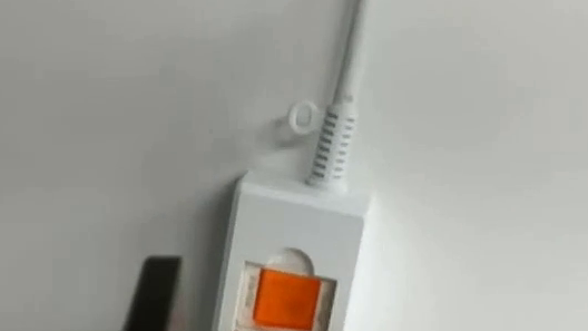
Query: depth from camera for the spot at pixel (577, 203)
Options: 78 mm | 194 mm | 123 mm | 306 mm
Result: 306 mm
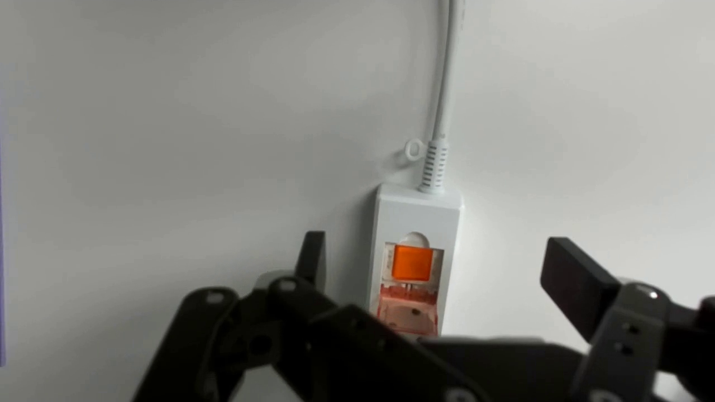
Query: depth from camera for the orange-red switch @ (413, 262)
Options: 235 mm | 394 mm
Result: 235 mm
